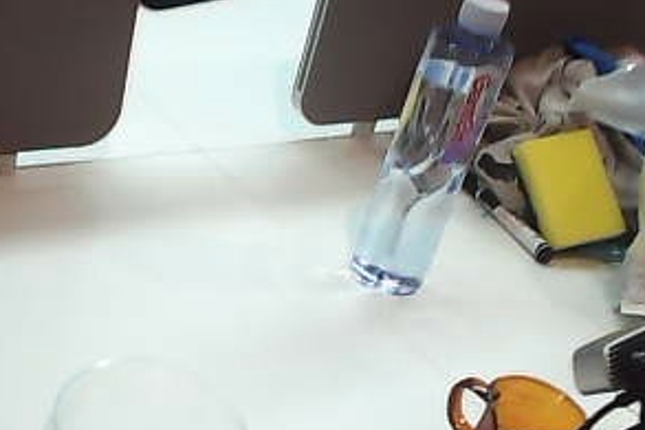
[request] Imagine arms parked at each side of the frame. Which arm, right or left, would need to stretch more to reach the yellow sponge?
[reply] Left
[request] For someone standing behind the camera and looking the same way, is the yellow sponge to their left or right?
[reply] Right
